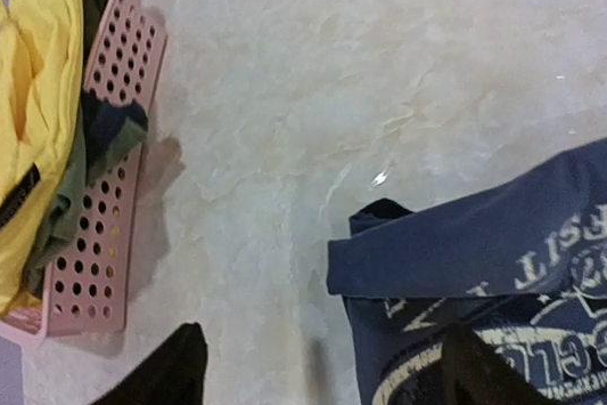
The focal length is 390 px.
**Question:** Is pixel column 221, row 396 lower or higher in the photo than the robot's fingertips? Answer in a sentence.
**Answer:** Pixel column 221, row 396 is lower in the photo.

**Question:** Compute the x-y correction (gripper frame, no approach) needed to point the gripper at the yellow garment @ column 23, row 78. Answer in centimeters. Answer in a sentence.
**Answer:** In the tool frame, pointing the fingers straight at the yellow garment @ column 23, row 78 calls for a shift of 19.2 centimeters to the left and 4.5 centimeters up.

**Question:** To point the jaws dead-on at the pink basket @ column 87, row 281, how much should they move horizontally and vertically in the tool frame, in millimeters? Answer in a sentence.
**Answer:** To center the pink basket @ column 87, row 281 on the tool axis, the gripper moves 160 millimeters to the left and 87 millimeters down.

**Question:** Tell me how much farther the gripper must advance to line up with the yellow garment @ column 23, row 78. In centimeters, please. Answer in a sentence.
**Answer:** For the fingertips to be even with the yellow garment @ column 23, row 78, the arm must advance 13.2 centimeters.

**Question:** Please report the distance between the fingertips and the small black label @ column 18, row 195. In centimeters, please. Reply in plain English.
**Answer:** Straight-line range from the fingertips to the small black label @ column 18, row 195: 15.4 centimeters.

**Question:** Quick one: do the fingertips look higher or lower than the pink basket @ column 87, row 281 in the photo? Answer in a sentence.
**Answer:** In the photo, the fingertips appear lower than the pink basket @ column 87, row 281.

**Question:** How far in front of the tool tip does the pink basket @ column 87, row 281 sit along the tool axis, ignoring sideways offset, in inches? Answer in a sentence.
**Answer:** Depth-wise, along the approach, the pink basket @ column 87, row 281 lies in front of the fingers by 3.8 inches.

